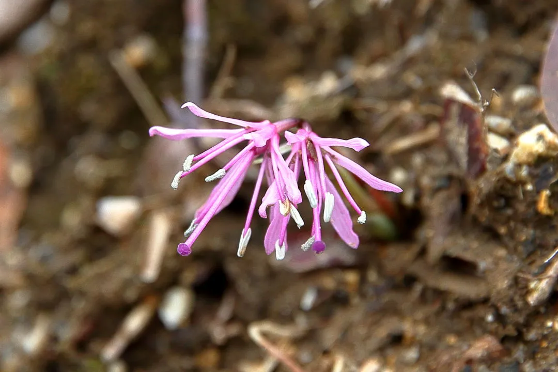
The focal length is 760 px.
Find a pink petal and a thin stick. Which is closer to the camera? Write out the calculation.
Pink petal: pixel (190, 133), depth ≈ 9.1 cm
Thin stick: pixel (137, 89), depth ≈ 14.0 cm
Depths: 9.1 < 14.0
Closer: pink petal
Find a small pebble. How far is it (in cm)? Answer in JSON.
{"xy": [118, 213], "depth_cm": 12.8}
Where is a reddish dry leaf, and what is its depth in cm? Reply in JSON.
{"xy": [465, 131], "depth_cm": 10.3}
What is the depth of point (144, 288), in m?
0.121
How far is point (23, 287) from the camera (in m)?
0.131
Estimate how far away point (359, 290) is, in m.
0.113
